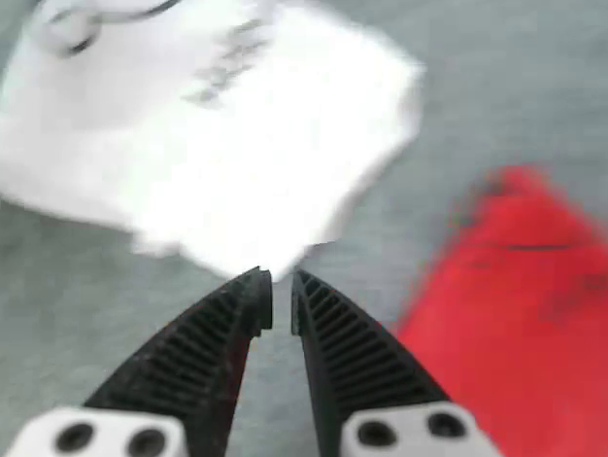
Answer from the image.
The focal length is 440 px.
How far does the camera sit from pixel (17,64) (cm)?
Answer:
Pixel (17,64) sits about 21.1 centimeters away.
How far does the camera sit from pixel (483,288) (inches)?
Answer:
10.0 inches, roughly.
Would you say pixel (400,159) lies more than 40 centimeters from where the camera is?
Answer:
No
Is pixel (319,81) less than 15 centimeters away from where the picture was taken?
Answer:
No
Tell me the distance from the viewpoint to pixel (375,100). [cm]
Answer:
Roughly 23.8 centimeters.
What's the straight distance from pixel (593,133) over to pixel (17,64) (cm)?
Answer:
It's about 31.2 centimeters.
